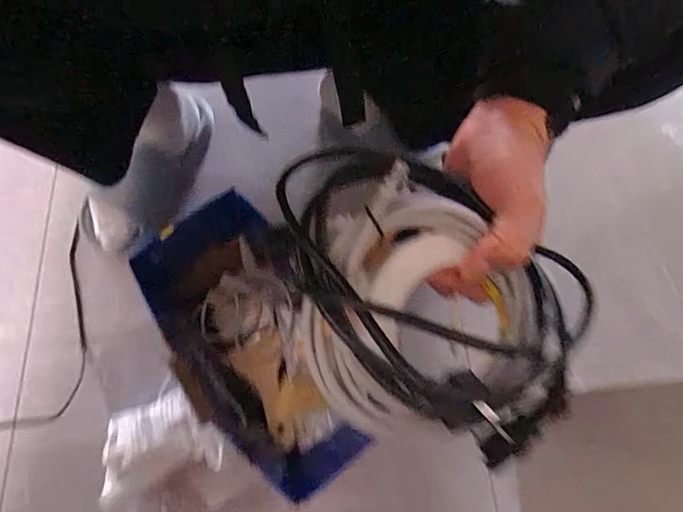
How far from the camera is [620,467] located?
380mm

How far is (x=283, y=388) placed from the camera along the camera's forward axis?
495 millimetres

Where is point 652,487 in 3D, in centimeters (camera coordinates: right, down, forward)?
(25.4, 18.9, 35.1)

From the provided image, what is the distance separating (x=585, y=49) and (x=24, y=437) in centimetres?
74.0

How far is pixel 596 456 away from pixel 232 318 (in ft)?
1.334

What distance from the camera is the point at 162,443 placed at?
1.619 feet

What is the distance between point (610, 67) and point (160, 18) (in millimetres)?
461

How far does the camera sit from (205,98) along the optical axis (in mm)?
693

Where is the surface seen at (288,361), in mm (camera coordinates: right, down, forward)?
(-60, 120, 502)

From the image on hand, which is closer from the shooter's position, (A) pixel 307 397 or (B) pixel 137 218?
(A) pixel 307 397

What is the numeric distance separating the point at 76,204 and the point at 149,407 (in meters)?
0.340

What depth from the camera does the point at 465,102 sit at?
16.61 inches

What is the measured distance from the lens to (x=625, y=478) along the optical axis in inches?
14.72

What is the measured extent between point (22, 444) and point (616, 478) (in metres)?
0.670

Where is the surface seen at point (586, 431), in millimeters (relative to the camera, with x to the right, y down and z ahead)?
(234, 167, 411)

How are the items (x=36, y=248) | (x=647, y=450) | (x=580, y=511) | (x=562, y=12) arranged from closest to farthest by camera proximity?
(x=562, y=12) < (x=647, y=450) < (x=580, y=511) < (x=36, y=248)

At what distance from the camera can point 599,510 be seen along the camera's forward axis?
0.390 meters

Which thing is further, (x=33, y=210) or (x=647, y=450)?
(x=33, y=210)

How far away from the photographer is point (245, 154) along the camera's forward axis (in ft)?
2.336

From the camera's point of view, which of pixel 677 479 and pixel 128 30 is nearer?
pixel 677 479

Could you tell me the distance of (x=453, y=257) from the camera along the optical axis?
276 millimetres

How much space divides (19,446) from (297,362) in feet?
1.241

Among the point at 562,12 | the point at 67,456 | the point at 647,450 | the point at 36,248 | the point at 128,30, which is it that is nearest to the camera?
the point at 562,12
